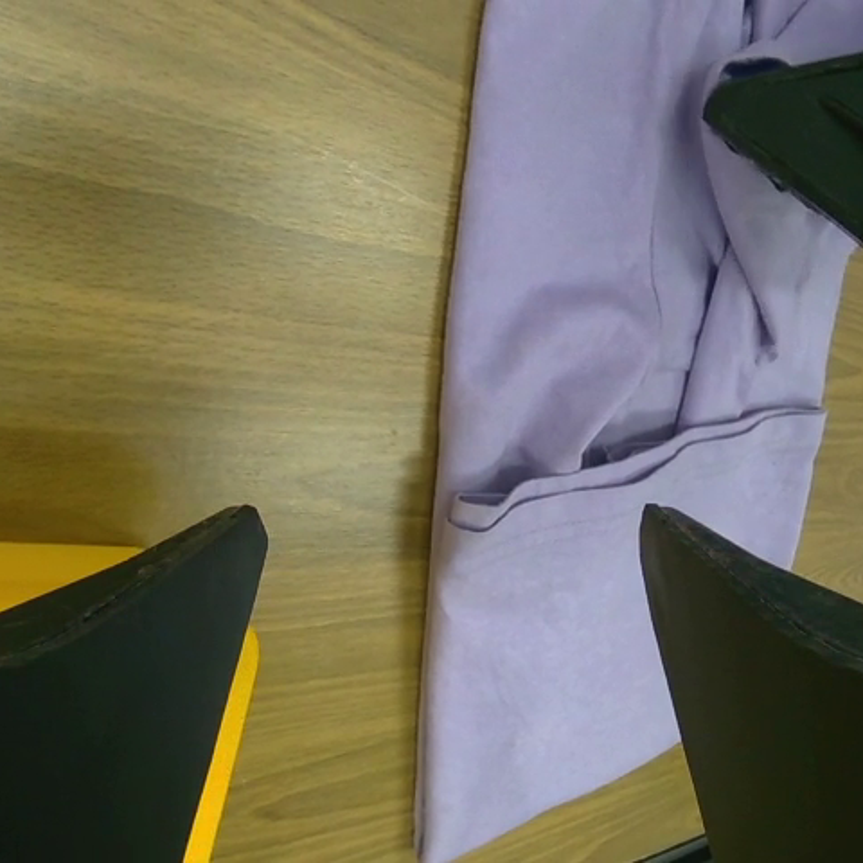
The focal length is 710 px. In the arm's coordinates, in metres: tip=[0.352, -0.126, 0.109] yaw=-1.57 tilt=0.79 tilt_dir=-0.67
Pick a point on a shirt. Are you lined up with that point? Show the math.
Shirt: at (615, 360)
Going straight down, the gripper lands at: (304, 419)
Offset right in the image ≈ 0.113 m
Offset up in the image ≈ 0.011 m
Image right, in the arm's axes = (cos(yaw), sin(yaw)) = (cos(-1.57), sin(-1.57)) = (0.001, -1.000)
Image up, in the arm's axes = (-sin(yaw), cos(yaw)) = (1.000, 0.001)
Move = offset right × image right + offset up × image up = 0.113 × (0.001, -1.000) + 0.011 × (1.000, 0.001) = (0.011, -0.113) m
Goal = tip + move = (0.352, -0.126) + (0.011, -0.113) = (0.363, -0.239) m
Distance to move = √(0.011² + (-0.113)²) = 0.114 m
Lined up (within 0.02 m)? 0.114 ≥ 0.02, so no
